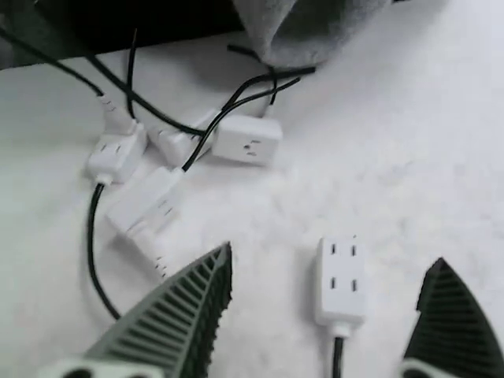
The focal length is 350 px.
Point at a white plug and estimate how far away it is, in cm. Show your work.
Pixel: (246, 139)
Edge pixels: (216, 134), (280, 143)
Apparent size = √((280 − 216)² + (143 − 134)²) = 65 px
True size ≈ 4.8 cm
Distance = focal length × true size ÷ apparent size = 350 × 4.8 ÷ 65 = 25.8 cm
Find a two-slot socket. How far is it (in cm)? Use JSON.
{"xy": [333, 247], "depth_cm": 21.8}
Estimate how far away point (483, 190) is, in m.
0.264
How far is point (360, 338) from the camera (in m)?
0.203
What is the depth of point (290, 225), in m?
0.250
